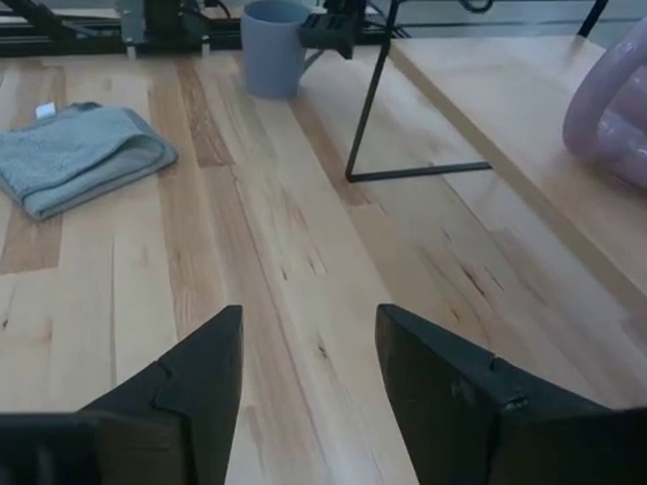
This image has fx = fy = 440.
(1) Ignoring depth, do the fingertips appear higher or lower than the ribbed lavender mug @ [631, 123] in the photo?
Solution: In the photo, the fingertips appear lower than the ribbed lavender mug @ [631, 123].
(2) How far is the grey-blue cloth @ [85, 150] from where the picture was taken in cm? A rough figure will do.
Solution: Around 44cm.
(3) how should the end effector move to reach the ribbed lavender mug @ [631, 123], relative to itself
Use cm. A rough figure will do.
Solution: 18cm right, 4cm up and 14cm forward.
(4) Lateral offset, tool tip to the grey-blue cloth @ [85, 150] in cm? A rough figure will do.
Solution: Something like 19cm left.
